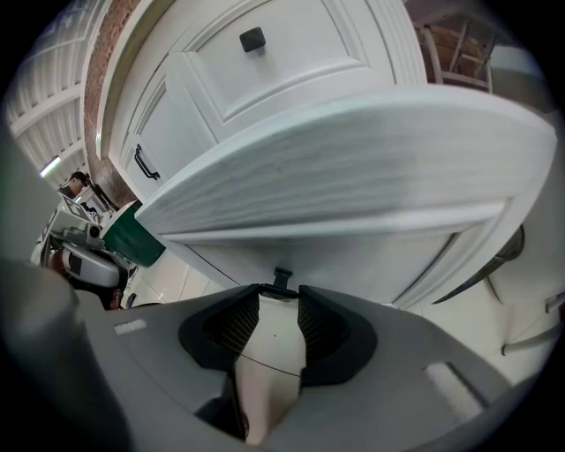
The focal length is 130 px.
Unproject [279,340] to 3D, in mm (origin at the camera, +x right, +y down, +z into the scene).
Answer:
(-9, 340, 314)

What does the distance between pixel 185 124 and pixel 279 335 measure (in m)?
0.571

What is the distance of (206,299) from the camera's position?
0.063m

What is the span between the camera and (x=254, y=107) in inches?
6.29

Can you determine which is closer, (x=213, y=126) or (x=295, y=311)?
(x=213, y=126)

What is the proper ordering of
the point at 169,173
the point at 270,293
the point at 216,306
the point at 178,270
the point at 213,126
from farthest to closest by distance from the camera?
1. the point at 178,270
2. the point at 169,173
3. the point at 213,126
4. the point at 270,293
5. the point at 216,306

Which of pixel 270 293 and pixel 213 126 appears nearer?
pixel 270 293

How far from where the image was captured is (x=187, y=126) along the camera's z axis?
0.638 feet

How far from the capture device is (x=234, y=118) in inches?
6.96

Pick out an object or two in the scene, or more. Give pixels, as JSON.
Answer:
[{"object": "drawer knob", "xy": [282, 276]}]

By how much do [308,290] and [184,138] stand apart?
0.341 metres

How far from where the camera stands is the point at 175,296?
1.894 feet

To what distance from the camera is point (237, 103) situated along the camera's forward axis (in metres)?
0.159

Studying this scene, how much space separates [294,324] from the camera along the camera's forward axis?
0.336 m

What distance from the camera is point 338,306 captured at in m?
0.060

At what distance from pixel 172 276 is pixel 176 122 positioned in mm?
920

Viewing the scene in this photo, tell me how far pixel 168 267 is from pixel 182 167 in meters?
0.943

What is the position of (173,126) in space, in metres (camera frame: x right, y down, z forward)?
(-0.229, -0.203, 0.196)
